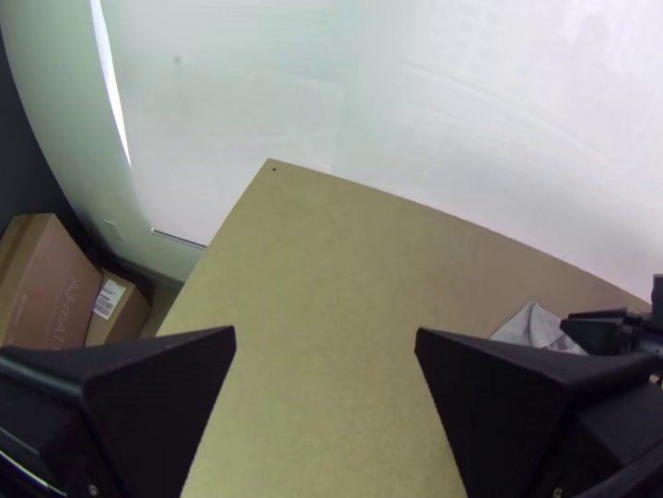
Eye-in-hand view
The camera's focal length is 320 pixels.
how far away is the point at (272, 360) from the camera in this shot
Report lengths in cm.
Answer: 35.1 centimeters
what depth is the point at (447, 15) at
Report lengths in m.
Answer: 0.311 meters
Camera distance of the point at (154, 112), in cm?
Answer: 55.3 centimeters
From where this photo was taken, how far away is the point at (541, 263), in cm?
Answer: 50.3 centimeters
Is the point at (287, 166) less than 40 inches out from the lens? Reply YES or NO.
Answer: YES
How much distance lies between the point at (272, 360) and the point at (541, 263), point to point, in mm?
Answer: 498 millimeters
